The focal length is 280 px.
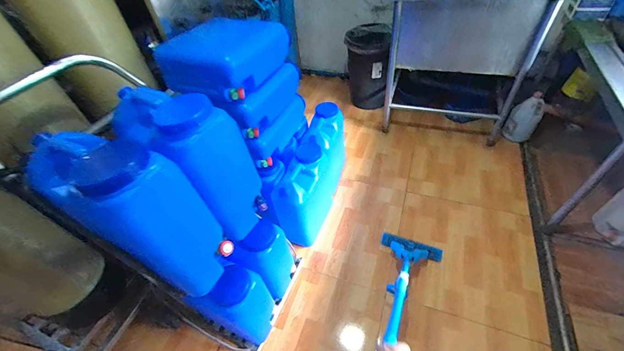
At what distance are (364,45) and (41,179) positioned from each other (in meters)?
2.088

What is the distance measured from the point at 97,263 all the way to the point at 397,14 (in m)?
1.856

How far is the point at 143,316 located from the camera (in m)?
1.224

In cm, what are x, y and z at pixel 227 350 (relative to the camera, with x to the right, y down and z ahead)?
(-36.7, 76.2, 121.7)

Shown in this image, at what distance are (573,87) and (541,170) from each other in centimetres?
65.2

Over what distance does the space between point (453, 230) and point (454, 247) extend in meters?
0.102

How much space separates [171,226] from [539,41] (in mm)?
1854

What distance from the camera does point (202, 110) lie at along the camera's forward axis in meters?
0.591

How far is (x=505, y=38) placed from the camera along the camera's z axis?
1.526 meters

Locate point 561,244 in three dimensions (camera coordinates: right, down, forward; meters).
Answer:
(1.296, 0.360, 1.454)

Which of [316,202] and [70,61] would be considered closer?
[70,61]

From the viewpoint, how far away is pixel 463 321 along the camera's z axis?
3.979 ft

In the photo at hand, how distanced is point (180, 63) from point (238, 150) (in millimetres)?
432

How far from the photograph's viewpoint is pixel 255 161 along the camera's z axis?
1.232 m

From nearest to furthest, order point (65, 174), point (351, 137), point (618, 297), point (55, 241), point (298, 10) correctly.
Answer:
point (65, 174), point (55, 241), point (618, 297), point (351, 137), point (298, 10)

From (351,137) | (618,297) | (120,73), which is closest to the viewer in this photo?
(120,73)

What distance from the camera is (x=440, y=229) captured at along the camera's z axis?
59.83 inches

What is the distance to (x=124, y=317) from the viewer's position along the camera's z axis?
120.1 cm

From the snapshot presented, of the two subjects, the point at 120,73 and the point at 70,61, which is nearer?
the point at 70,61

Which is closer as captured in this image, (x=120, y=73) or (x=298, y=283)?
(x=120, y=73)

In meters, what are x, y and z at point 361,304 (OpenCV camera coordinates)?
(0.225, 0.587, 1.279)

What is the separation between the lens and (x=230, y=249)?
2.607 feet

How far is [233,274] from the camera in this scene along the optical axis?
96.0 cm
